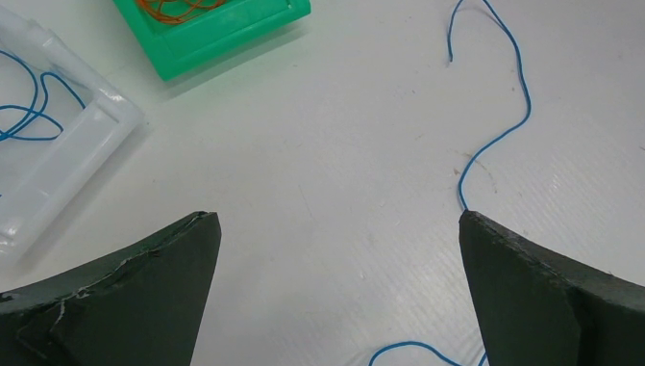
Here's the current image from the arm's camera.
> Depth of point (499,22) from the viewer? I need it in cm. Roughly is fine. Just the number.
33
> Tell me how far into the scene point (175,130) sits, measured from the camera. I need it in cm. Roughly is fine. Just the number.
31
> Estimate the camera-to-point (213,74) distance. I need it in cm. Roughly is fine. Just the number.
32
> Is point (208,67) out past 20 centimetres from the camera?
yes
